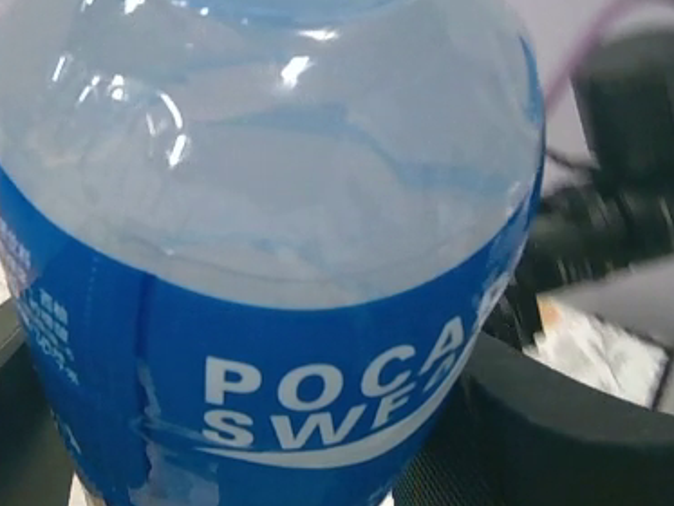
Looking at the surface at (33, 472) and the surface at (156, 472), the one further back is the surface at (33, 472).
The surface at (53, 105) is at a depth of six centimetres.
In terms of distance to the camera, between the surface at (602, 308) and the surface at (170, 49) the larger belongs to the surface at (602, 308).
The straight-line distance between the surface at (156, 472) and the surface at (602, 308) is eighty-two centimetres.
